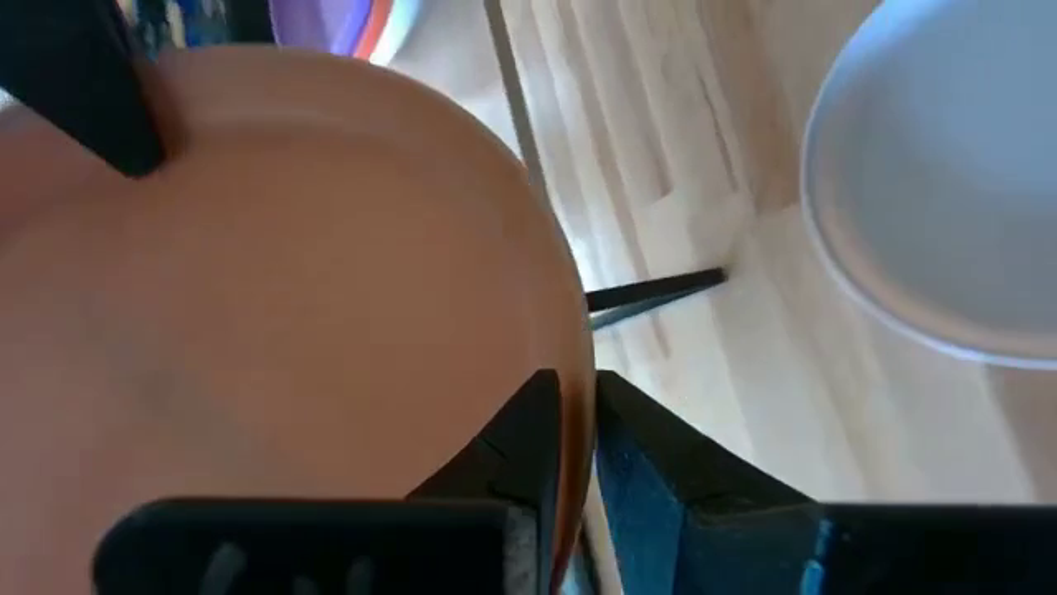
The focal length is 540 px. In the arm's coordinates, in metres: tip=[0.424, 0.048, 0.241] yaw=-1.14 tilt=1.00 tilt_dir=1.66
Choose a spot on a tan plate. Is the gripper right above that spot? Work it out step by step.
Tan plate: pixel (288, 306)
Where the gripper would land: (983, 324)
Offset right in the image: about -0.067 m
Offset up in the image: about 0.017 m
Image right, in the arm's axes = (cos(yaw), sin(yaw)) = (cos(-1.14), sin(-1.14)) = (0.418, -0.909)
Image up, in the arm's axes = (-sin(yaw), cos(yaw)) = (0.909, 0.418)
Move = offset right * image right + offset up * image up = -0.067 * (0.418, -0.909) + 0.017 * (0.909, 0.418) = (-0.013, 0.068) m
New position = tip + move = (0.424, 0.048) + (-0.013, 0.068) = (0.411, 0.116) m
Distance to move = sqrt((-0.013)^2 + 0.068^2) = 0.069 m
Lined up (within 0.02 m)? 0.069 >= 0.02, so no
